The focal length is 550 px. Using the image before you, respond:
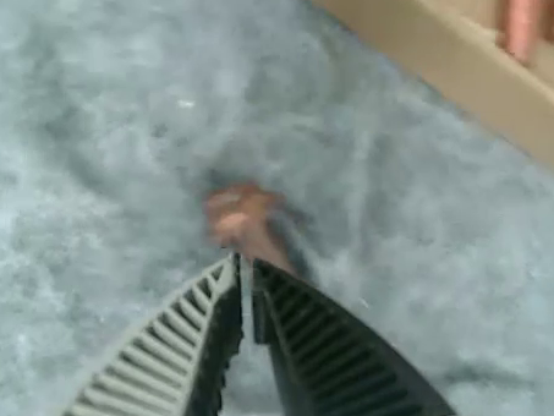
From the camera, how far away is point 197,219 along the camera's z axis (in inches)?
5.45

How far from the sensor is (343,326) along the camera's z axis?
0.326ft

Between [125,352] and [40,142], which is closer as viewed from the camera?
[125,352]

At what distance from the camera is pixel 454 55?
134 millimetres

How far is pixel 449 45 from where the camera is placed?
0.435ft

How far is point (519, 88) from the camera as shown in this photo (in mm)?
135

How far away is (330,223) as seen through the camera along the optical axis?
5.62 inches

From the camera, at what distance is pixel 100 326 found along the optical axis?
0.446ft

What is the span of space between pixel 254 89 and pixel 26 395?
92mm

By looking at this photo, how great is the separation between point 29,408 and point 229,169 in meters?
0.07

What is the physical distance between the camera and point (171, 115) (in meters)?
0.14

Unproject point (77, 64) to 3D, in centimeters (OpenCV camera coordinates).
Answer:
(-4.7, -3.4, 13.2)

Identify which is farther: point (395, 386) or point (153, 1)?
point (153, 1)

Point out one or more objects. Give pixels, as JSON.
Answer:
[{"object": "bolt", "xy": [236, 213]}]

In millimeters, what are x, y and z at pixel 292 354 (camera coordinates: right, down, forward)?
(3, 26, 97)

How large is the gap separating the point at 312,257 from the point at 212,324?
0.05 meters
